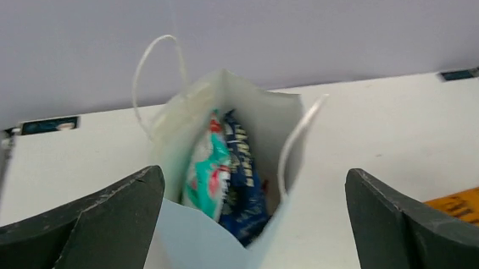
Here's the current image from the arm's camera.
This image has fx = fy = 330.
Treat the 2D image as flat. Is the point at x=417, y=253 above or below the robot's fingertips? below
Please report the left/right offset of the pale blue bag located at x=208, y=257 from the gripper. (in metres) 0.06 m left
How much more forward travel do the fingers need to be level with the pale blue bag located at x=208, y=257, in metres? 0.05 m
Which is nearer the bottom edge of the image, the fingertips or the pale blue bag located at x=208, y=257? the pale blue bag located at x=208, y=257
